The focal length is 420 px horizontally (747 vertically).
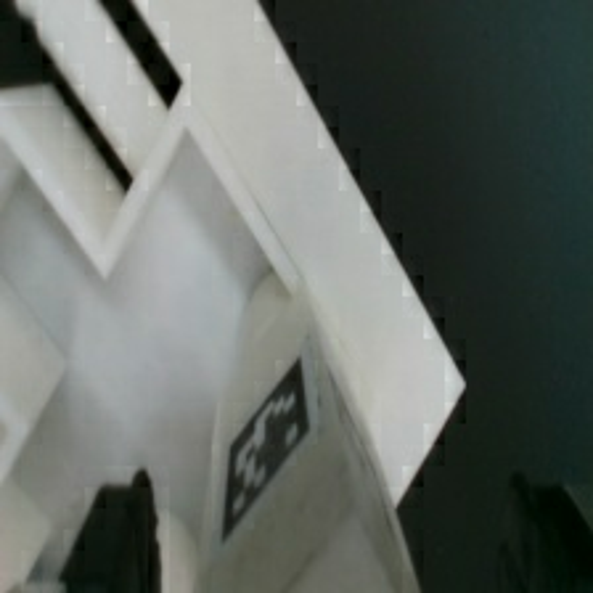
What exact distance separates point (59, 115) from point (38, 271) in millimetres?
31

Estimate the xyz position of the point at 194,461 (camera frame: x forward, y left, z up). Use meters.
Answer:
(0.150, 0.038, -0.034)

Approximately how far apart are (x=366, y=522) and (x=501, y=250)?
0.114m

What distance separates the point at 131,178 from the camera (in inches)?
5.27

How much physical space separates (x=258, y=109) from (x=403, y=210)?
0.060 metres

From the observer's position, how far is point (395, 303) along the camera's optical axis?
12.1 cm

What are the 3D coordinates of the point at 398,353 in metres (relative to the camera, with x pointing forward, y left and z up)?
(0.124, -0.029, -0.010)

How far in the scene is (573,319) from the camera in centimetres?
15.9

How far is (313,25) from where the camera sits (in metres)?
0.132

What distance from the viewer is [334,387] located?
0.090 metres

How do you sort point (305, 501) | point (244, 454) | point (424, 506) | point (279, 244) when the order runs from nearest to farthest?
point (305, 501) → point (244, 454) → point (279, 244) → point (424, 506)

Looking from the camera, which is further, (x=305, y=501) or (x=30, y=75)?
(x=30, y=75)

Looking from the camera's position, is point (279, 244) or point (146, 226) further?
point (146, 226)

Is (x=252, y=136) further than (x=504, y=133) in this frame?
No

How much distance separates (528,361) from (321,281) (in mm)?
93

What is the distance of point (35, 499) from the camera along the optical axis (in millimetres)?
145

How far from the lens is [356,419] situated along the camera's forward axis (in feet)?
0.328

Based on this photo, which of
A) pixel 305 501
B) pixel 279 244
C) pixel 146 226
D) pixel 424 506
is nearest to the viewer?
pixel 305 501

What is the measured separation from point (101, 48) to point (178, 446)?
77mm

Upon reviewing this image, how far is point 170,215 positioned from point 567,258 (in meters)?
0.142

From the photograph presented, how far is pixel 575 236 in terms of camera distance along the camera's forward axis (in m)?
0.154

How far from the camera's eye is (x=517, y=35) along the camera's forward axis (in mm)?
140

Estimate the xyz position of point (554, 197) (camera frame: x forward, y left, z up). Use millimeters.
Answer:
(151, -91, 19)
